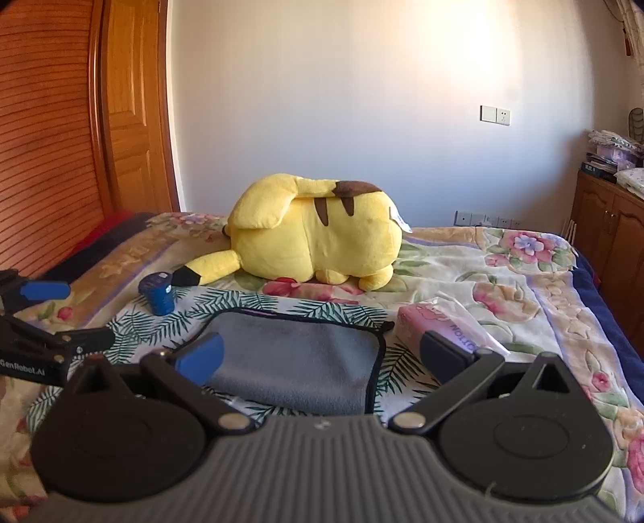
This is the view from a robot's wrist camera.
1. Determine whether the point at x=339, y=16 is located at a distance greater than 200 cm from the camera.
nope
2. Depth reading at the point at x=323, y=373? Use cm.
approx. 37 cm
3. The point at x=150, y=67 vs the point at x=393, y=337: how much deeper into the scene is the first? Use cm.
approx. 81 cm
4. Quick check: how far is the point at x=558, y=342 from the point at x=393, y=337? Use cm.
approx. 34 cm
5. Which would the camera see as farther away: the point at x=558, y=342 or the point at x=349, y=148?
the point at x=349, y=148
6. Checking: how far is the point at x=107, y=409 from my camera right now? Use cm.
approx. 5 cm
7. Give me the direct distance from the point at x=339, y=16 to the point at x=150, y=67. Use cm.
approx. 112 cm
